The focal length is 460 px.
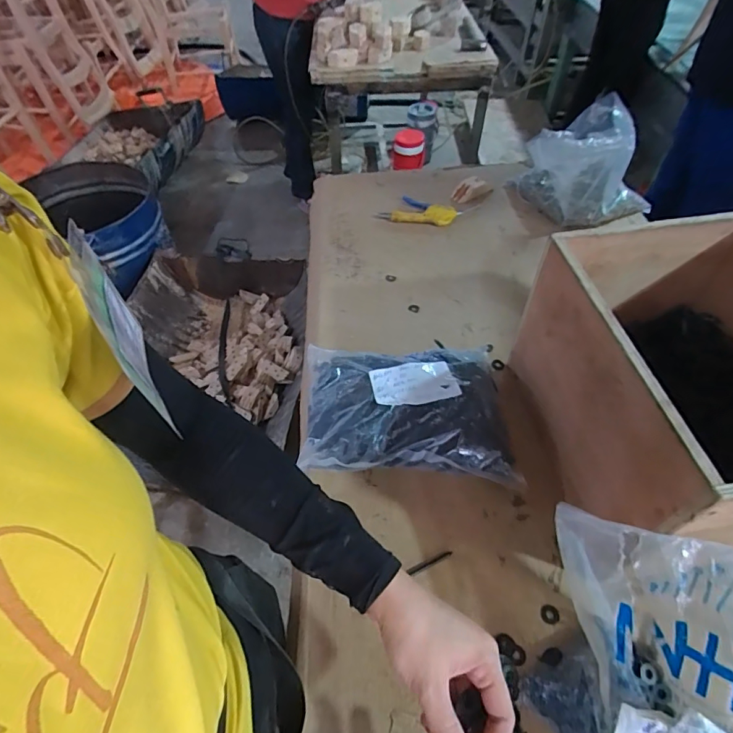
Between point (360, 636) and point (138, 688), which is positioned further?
point (360, 636)

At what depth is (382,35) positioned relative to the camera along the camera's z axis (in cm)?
148.7

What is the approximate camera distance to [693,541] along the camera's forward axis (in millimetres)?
376

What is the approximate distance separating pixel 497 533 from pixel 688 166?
1.25 meters

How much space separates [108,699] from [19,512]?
88 millimetres

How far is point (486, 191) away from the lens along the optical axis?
3.180 feet

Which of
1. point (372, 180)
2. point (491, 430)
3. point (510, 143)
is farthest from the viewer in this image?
point (510, 143)

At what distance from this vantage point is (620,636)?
0.39 meters

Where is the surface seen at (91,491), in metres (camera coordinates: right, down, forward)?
(-0.112, 0.051, 0.186)

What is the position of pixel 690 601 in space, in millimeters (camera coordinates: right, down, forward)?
(269, 194, 378)

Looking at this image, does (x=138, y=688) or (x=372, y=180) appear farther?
(x=372, y=180)

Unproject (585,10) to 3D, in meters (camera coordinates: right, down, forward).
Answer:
(1.032, -1.679, 2.151)

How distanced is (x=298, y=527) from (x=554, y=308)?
385mm

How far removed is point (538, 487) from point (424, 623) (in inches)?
12.08

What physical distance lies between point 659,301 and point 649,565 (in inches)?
15.05

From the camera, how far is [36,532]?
166 mm

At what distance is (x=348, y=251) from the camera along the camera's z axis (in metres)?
0.89

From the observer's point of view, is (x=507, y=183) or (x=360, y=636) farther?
(x=507, y=183)

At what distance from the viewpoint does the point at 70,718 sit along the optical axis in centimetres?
16.7

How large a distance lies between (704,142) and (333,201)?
1020mm

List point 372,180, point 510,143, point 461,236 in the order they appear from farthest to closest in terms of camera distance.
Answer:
point 510,143
point 372,180
point 461,236

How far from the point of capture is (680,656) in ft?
1.26

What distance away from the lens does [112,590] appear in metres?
0.19
